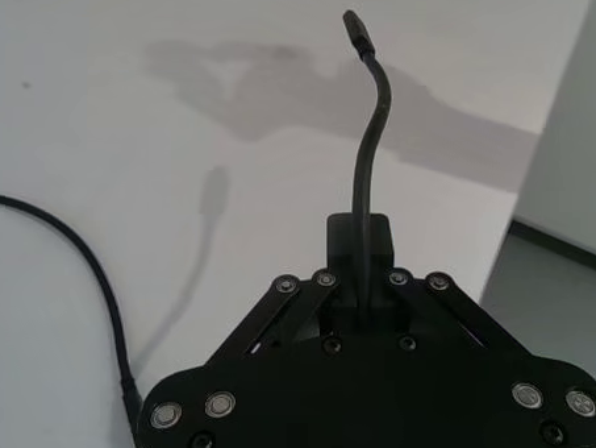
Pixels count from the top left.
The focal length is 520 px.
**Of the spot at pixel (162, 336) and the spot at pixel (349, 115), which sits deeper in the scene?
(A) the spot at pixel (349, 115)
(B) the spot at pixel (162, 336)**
(A)

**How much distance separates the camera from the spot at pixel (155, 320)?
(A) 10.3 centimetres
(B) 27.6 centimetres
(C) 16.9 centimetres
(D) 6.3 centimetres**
(B)

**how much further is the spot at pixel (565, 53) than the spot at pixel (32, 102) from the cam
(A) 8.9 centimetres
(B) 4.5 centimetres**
(A)

